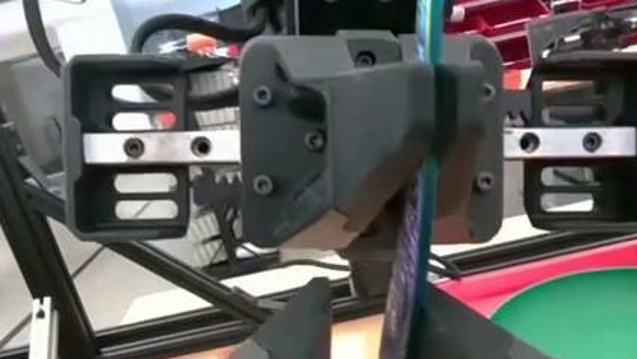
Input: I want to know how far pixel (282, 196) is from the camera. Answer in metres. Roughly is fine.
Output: 0.13
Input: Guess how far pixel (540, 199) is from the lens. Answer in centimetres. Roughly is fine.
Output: 16
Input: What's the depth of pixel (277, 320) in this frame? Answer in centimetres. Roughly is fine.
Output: 8
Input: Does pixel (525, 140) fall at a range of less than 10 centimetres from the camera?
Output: No
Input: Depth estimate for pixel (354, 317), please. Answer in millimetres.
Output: 547
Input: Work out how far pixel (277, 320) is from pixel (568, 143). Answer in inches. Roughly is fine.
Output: 5
